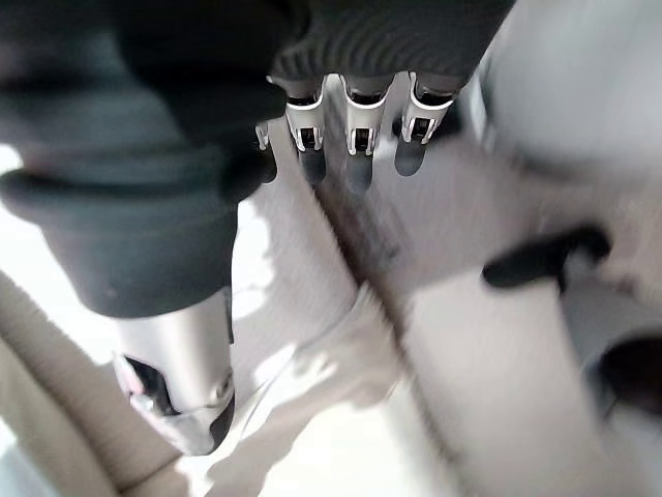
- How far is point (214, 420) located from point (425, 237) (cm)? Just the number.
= 55.8
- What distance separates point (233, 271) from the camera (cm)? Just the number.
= 41.3
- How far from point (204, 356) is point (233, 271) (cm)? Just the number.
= 31.5
